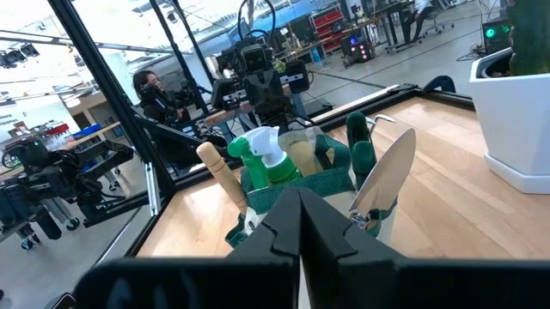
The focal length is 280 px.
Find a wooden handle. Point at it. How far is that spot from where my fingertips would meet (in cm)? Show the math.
Where the fingertips would meet: pixel (300, 199), depth ≈ 10.9 cm
Wooden handle: pixel (207, 153), depth ≈ 26.5 cm
Forward = object depth - fingertip depth = 26.5 - 10.9 = 15.6 cm
Right of the fingertips ≈ -7.3 cm
Down from the fingertips ≈ -1.8 cm
Total distance = √(forward² + right² + down²) = √(15.6² + (-7.3)² + (-1.8)²) = 17.3 cm
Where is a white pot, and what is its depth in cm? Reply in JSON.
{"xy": [510, 98], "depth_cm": 27.3}
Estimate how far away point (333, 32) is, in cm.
480.6
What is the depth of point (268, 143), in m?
0.252
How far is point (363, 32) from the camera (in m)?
4.771
